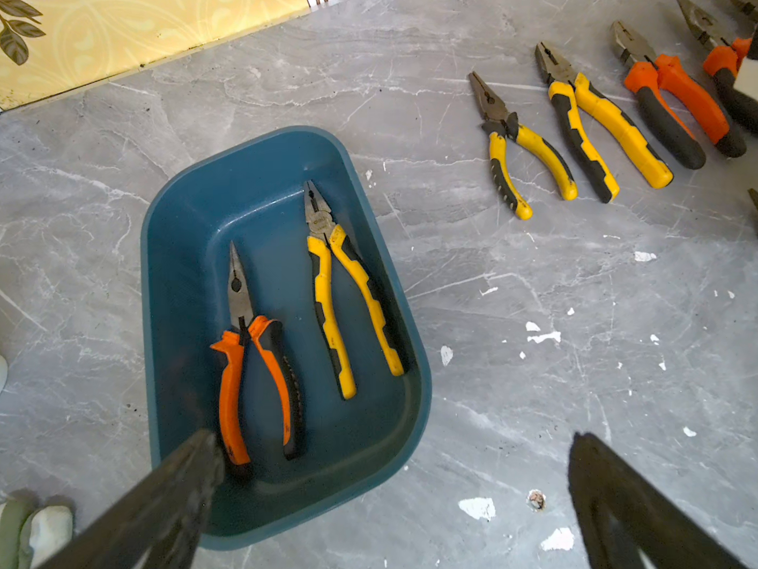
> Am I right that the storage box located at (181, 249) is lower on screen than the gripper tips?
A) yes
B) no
B)
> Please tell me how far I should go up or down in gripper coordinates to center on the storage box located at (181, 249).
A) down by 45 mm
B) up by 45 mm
A)
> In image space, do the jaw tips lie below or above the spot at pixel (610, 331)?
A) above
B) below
B)
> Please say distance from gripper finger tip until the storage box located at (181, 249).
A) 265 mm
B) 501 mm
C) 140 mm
A)
